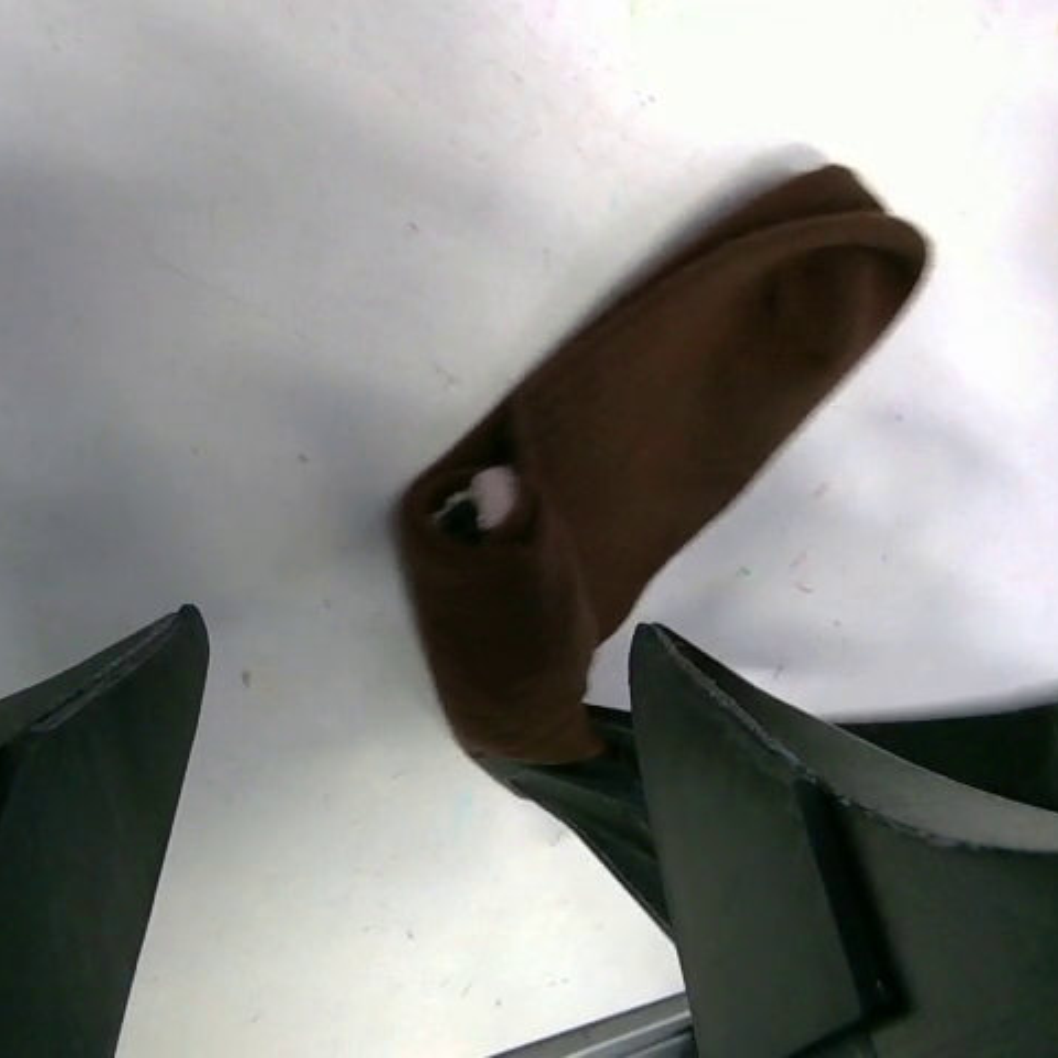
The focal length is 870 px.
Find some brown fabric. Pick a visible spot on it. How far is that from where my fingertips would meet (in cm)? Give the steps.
Where the fingertips would meet: at (416, 637), depth ≈ 14.9 cm
Brown fabric: at (633, 435), depth ≈ 21.5 cm
Ahead = object depth − fingertip depth = 21.5 − 14.9 = 6.6 cm
Right of the fingertips ≈ 5.2 cm
Down from the fingertips ≈ -4.2 cm
Straight-line distance = √(ahead² + right² + down²) = √(6.6² + 5.2² + (-4.2)²) = 9.4 cm
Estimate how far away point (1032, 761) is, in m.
0.16
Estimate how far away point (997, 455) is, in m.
0.35
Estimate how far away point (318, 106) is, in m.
0.14
